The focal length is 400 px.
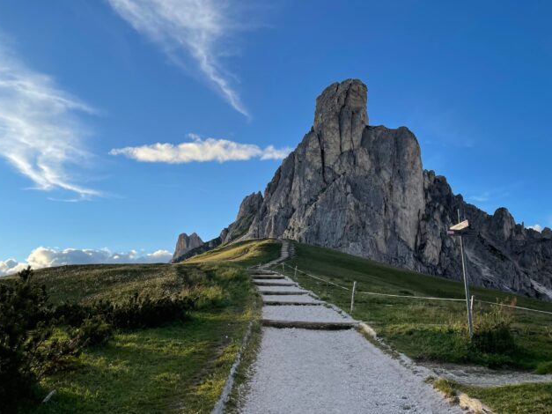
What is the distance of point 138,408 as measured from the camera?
7.56 meters

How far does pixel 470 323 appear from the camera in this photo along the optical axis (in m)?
12.6

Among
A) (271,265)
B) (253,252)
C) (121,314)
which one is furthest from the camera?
(253,252)

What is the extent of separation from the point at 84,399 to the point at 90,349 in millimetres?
4323

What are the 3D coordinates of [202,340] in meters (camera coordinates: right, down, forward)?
(-2.46, 4.51, 13.50)

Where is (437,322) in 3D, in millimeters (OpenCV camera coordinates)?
(6819, 4927, 16955)

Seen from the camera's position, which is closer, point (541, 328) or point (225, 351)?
point (225, 351)

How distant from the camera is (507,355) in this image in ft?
38.8

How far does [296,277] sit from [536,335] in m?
23.2

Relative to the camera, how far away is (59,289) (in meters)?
30.1

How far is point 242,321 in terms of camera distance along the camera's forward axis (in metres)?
16.7

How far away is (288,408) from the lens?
802 cm

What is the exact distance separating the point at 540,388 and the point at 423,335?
529 cm

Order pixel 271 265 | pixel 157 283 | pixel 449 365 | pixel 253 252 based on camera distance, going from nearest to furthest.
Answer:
pixel 449 365 < pixel 157 283 < pixel 271 265 < pixel 253 252

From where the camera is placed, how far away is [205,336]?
14181mm

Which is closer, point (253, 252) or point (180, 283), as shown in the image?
point (180, 283)

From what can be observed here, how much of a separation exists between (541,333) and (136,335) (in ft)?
49.0

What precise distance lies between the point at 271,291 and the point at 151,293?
8.32 m

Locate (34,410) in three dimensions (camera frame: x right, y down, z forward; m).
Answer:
(-4.31, 3.64, 7.18)

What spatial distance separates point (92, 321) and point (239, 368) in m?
5.30

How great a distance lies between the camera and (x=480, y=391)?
869cm

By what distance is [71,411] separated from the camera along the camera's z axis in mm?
7334

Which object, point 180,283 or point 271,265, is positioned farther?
point 271,265
